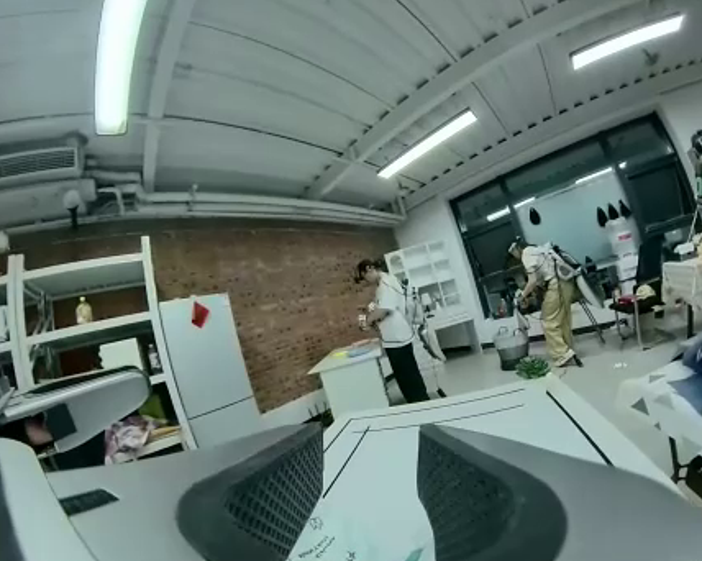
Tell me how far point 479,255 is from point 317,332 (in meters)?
2.827

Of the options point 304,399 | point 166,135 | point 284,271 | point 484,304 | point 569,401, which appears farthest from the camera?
point 484,304

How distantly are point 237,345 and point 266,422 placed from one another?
3.334 ft

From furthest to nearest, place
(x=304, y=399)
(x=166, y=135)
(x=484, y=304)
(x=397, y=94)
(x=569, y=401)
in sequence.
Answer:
1. (x=484, y=304)
2. (x=304, y=399)
3. (x=397, y=94)
4. (x=166, y=135)
5. (x=569, y=401)

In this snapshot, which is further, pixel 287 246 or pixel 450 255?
pixel 450 255

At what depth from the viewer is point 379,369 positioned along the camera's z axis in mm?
1890

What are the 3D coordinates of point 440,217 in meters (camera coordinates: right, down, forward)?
(1.434, -1.044, 3.824)

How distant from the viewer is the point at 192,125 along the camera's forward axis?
1.677 m

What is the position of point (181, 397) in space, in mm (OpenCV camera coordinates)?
(-1154, 757, 1385)

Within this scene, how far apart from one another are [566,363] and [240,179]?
391.7cm

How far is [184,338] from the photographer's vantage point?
1.527 meters

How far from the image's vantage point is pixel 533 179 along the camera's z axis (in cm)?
301.3

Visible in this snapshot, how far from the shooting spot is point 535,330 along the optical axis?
293.5 cm

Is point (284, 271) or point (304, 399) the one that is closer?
point (304, 399)

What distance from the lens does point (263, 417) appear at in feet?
7.171

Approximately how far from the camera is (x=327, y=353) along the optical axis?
2.899 meters

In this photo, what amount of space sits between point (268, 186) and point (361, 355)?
7.438ft

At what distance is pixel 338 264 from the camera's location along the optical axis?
3.394 m

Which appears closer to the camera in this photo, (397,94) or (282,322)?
(397,94)

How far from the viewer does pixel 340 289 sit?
3296 mm

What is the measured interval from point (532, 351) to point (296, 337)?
288.5 centimetres

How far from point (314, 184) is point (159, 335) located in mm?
2448

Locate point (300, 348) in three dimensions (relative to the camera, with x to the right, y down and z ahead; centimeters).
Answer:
(-57.3, 76.4, 271.1)
